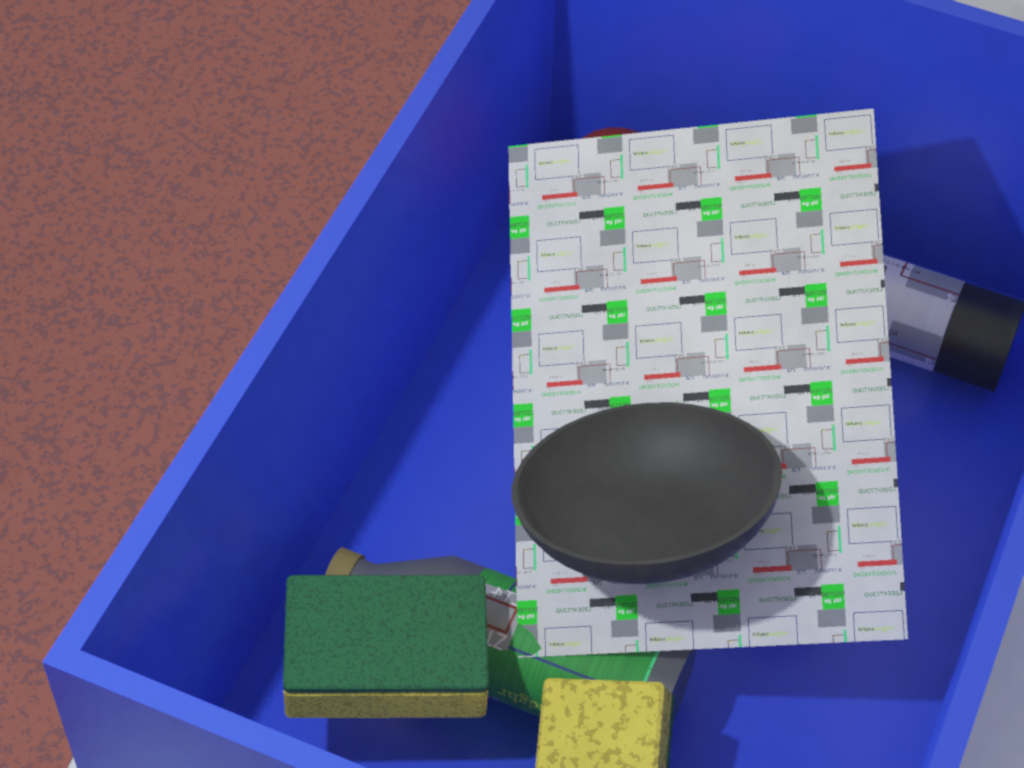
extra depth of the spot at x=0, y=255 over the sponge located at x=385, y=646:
46.5 inches
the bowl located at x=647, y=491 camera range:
44.9 inches
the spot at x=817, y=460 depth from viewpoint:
44.5 inches
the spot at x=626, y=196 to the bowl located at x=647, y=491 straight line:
6.8 inches
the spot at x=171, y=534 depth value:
40.2 inches
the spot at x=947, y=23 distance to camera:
48.5 inches
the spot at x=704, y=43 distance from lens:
52.1 inches
